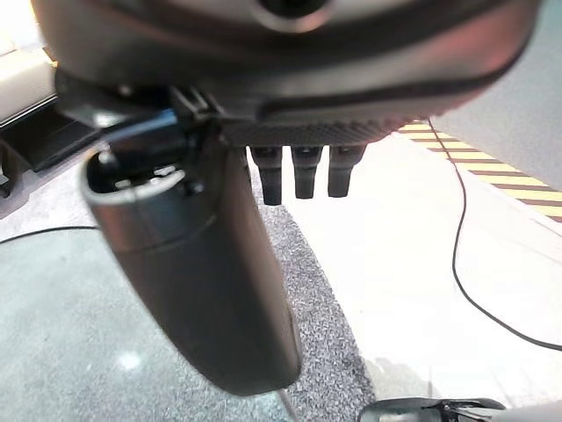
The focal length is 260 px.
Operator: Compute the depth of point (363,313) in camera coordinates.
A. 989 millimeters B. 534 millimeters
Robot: B
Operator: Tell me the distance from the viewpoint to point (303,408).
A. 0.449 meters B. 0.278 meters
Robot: A
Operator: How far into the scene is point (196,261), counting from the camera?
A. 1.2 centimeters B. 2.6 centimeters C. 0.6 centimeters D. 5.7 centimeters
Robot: D
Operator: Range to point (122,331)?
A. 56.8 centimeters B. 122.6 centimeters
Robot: A
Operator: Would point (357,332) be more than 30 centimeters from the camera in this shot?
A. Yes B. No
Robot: A
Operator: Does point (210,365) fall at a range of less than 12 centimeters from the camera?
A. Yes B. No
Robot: A
